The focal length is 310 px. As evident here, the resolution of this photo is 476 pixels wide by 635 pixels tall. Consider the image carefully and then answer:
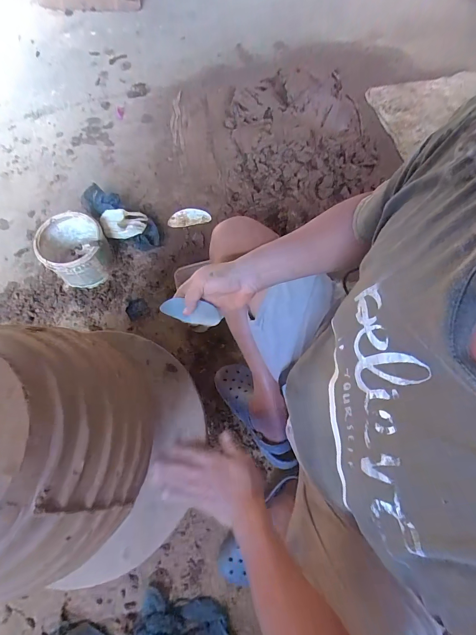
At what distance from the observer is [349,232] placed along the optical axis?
46.8 cm

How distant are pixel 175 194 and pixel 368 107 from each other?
74.7cm

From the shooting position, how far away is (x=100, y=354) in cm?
38.7

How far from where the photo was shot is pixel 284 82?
1.012 metres

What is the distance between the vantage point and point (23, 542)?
25.4 centimetres

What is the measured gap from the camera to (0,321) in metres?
0.904

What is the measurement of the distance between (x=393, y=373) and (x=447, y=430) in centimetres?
5.9

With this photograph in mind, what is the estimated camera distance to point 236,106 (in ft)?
3.374

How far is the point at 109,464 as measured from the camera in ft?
1.035

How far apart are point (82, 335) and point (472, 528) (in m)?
0.403

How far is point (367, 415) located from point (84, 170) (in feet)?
3.970

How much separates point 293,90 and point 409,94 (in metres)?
0.454

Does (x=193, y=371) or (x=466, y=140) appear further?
(x=193, y=371)

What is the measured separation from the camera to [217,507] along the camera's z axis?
490mm

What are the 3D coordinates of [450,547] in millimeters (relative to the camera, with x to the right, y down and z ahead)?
(120, 130, 177)

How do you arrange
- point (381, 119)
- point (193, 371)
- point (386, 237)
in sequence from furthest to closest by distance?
point (381, 119) > point (193, 371) > point (386, 237)

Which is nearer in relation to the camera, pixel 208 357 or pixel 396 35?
pixel 208 357

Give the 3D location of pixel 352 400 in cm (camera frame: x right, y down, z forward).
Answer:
(10.5, 7.6, 28.9)

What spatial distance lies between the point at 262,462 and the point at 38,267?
85.8 centimetres

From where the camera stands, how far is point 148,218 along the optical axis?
96.7 centimetres

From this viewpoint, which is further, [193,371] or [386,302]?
[193,371]

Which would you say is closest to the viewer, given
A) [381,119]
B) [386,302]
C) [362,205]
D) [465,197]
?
[465,197]

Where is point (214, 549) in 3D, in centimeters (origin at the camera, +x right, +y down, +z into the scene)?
(-5.3, 52.7, 71.3)
